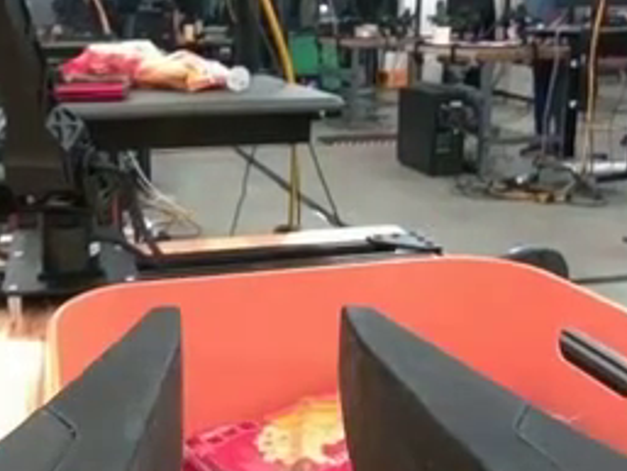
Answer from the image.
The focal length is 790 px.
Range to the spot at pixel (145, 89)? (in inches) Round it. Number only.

46

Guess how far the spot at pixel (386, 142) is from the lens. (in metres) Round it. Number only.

5.63

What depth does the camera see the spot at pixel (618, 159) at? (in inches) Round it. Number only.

185

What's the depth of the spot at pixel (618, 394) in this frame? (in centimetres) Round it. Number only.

40

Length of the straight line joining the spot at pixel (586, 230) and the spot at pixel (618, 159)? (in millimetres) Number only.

1067

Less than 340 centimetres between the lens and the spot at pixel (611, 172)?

No

